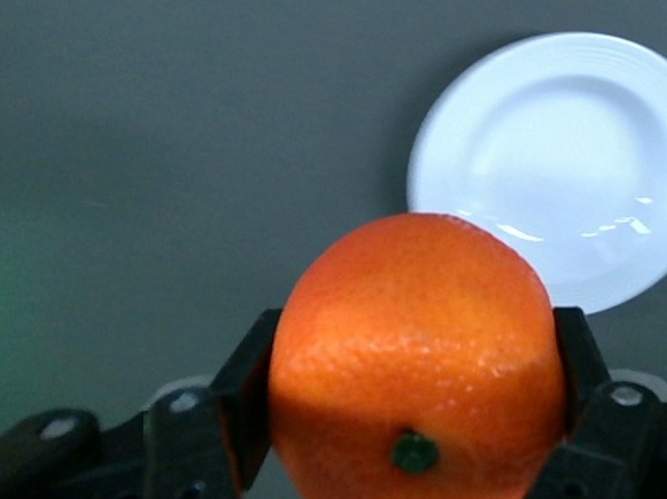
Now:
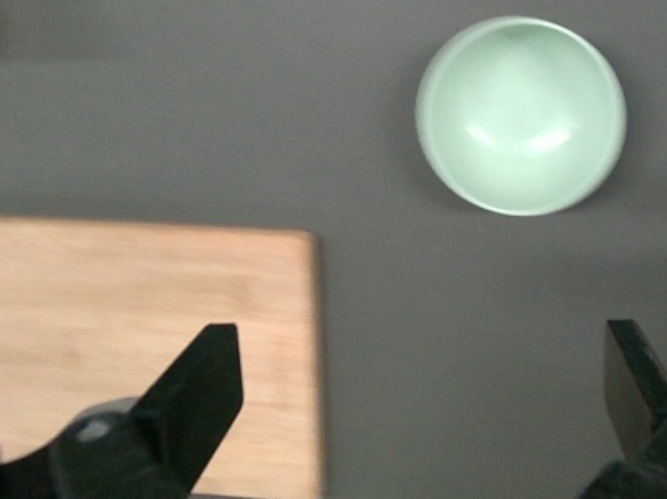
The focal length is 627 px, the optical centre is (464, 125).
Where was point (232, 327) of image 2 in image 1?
on the gripper
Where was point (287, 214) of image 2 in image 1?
out of view
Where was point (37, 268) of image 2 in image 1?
out of view
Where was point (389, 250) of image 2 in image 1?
out of view
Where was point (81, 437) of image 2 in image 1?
on the gripper
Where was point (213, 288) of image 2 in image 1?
out of view
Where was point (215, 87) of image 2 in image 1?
out of view
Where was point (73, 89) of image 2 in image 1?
out of view
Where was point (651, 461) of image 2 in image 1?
on the gripper
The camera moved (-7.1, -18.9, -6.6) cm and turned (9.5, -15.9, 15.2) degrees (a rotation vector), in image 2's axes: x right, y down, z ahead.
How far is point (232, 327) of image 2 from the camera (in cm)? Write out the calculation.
Match in image 1: it moves with the camera, so can't triangulate
Depth by eye ~ 14.6 cm
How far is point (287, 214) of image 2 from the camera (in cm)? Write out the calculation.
Match in image 1: out of view, so can't triangulate
Depth by eye ~ 50.7 cm
